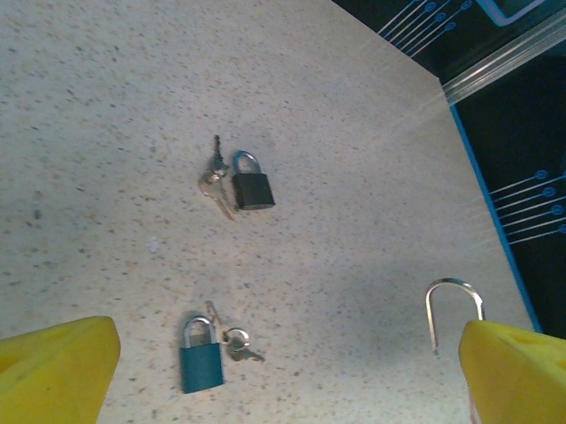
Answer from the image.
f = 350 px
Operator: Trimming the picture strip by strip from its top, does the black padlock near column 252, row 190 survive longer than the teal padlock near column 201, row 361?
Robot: no
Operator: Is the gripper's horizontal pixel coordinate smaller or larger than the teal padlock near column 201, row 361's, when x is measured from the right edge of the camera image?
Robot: smaller
